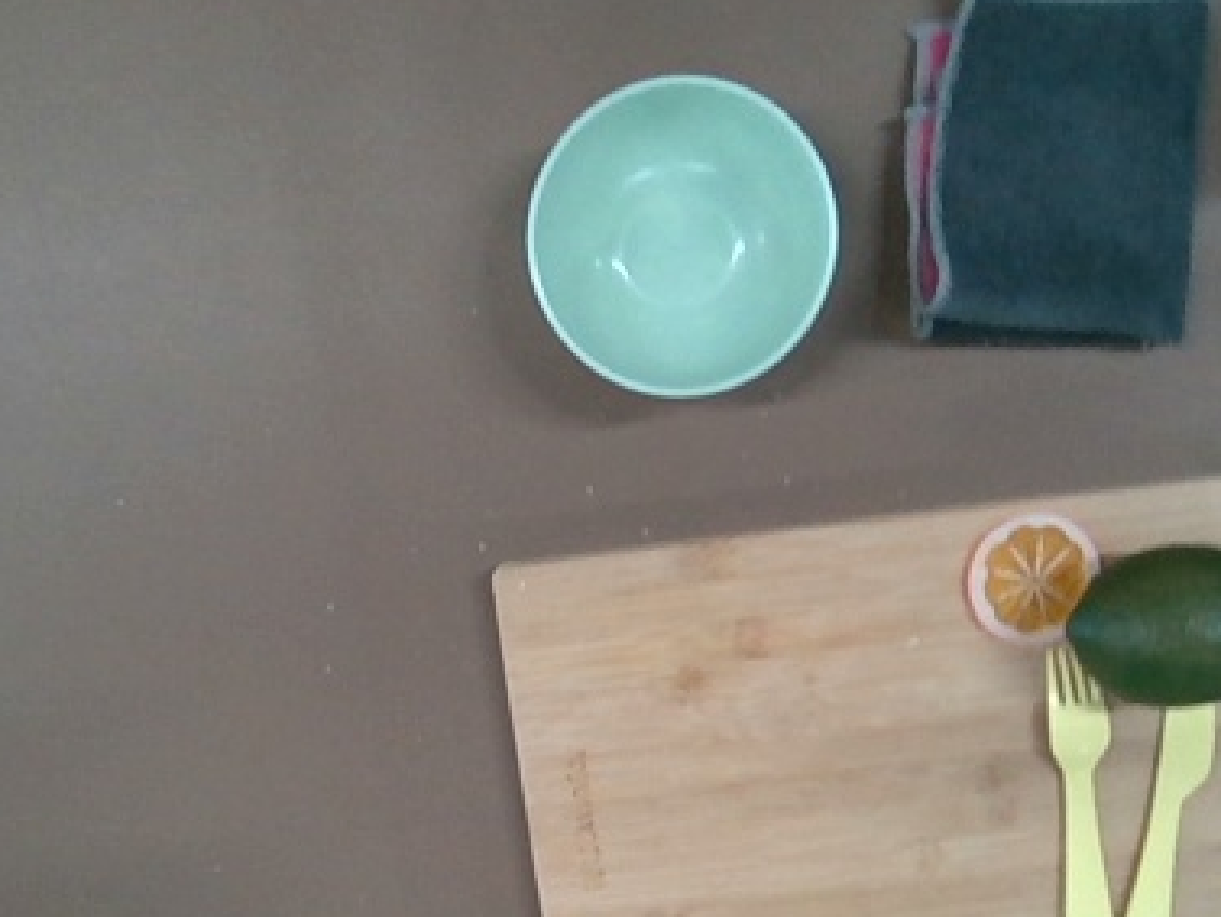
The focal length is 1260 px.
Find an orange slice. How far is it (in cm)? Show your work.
Position in the image: (1031, 571)
Endpoints: (992, 633), (1061, 516)
Size in the image = √((1061 - 992)² + (633 - 516)²) = 136 px
Physical size ≈ 5.7 cm
Depth = focal length · physical size / size in the image = 1260 · 5.7 / 136 = 52.8 cm
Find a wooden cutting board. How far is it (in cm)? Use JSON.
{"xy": [788, 766], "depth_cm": 56.5}
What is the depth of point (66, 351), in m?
0.560
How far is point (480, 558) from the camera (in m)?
0.567
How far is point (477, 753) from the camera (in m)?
0.585
